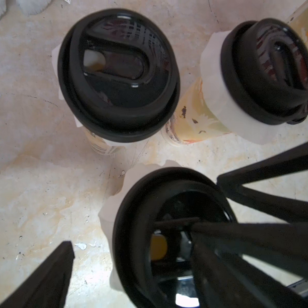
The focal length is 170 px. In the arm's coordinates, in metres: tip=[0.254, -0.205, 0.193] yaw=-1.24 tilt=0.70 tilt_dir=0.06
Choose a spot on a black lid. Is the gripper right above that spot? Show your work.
Black lid: at (170, 202)
Where the gripper would land: (131, 250)
Gap right in the image ≈ 0.023 m
Gap up in the image ≈ 0.024 m
Image right, in the arm's axes = (cos(yaw), sin(yaw)) = (cos(-1.24), sin(-1.24)) = (0.325, -0.946)
Image up, in the arm's axes = (-sin(yaw), cos(yaw)) = (0.946, 0.325)
Move = gap right × image right + gap up × image up = 0.023 × (0.325, -0.946) + 0.024 × (0.946, 0.325) = (0.030, -0.014) m
New position = tip + move = (0.254, -0.205) + (0.030, -0.014) = (0.284, -0.219) m
Distance to move = √(0.030² + (-0.014)²) = 0.033 m
Lined up (within 0.02 m)? 0.033 ≥ 0.02, so no
